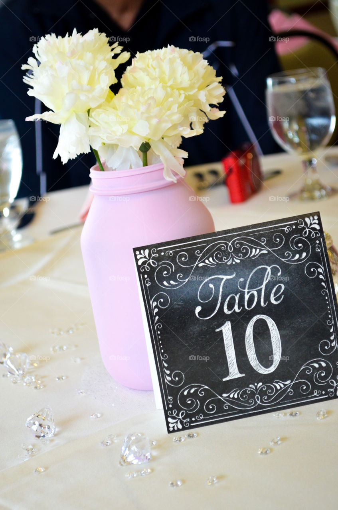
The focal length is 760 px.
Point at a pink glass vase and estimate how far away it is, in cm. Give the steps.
Pixel: (113, 256)
Edges: (113, 377), (147, 166)
Span in the image = √((147 - 113)² + (377 - 166)²) = 214 px
Real span ≈ 16.6 cm
Distance = focal length × real span / span in the image = 760 × 16.6 / 214 = 59.0 cm
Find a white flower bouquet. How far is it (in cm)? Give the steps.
Pixel: (124, 114)
Edges: (23, 79), (221, 116)
Span in the image = √((221 - 23)² + (116 - 79)²) = 201 px
Real span ≈ 14.5 cm
Distance = focal length × real span / span in the image = 760 × 14.5 / 201 = 54.8 cm
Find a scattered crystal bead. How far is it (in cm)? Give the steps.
Pixel: (135, 450)
Edges: (124, 465), (145, 436)
Span in the image = √((145 - 124)² + (465 - 436)²) = 36 px
Real span ≈ 2.5 cm
Distance = focal length × real span / span in the image = 760 × 2.5 / 36 = 52.8 cm
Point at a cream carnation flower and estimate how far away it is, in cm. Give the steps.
Pixel: (72, 83)
Edges: (63, 162), (80, 34)
Span in the image = √((80 - 63)² + (162 - 34)²) = 129 px
Real span ≈ 9.3 cm
Distance = focal length × real span / span in the image = 760 × 9.3 / 129 = 54.8 cm
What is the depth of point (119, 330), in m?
0.605
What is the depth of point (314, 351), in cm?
57.9
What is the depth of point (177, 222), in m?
0.586
